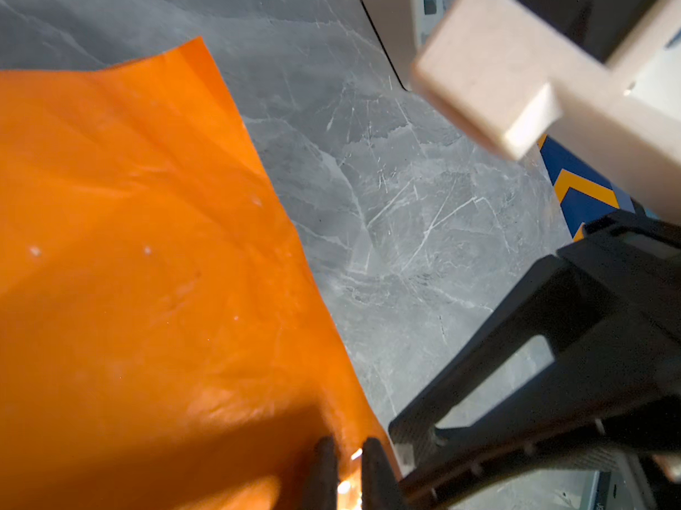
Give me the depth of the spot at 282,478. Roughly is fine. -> 9 cm.
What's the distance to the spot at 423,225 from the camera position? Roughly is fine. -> 28 cm.
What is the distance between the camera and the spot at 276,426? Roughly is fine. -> 9 cm.
